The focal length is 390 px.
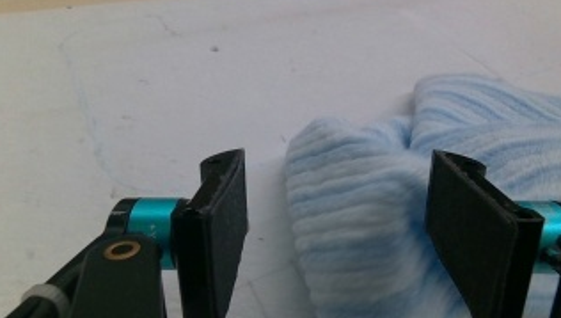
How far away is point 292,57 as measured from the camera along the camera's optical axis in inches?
10.94

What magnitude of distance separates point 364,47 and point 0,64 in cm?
24.5

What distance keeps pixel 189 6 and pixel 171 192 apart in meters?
0.20

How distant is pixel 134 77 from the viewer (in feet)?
0.80

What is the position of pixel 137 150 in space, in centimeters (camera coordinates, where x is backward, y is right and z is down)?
(-20.0, -7.3, -0.4)

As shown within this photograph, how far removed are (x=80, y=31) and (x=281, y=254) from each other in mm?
225

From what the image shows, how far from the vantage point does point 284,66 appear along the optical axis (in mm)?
269

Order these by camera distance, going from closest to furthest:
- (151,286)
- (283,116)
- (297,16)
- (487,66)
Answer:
1. (151,286)
2. (283,116)
3. (487,66)
4. (297,16)

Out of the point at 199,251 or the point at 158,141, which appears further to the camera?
the point at 158,141

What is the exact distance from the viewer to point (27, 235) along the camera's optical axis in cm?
16.1

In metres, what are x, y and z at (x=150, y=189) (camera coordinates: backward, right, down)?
(-0.183, -0.061, 0.014)

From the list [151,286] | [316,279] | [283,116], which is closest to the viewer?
[151,286]

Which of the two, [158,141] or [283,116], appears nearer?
[158,141]

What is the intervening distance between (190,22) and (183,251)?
265 mm

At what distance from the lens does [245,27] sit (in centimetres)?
30.5

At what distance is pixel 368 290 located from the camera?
0.12 metres

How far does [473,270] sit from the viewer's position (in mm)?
79

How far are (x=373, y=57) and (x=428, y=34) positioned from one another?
0.244ft

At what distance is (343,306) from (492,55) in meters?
0.28

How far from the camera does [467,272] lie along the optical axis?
3.19 inches

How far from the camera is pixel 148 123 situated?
8.49 inches

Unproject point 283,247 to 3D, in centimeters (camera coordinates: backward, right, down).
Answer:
(-16.6, 0.1, 3.8)

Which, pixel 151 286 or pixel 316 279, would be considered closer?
pixel 151 286
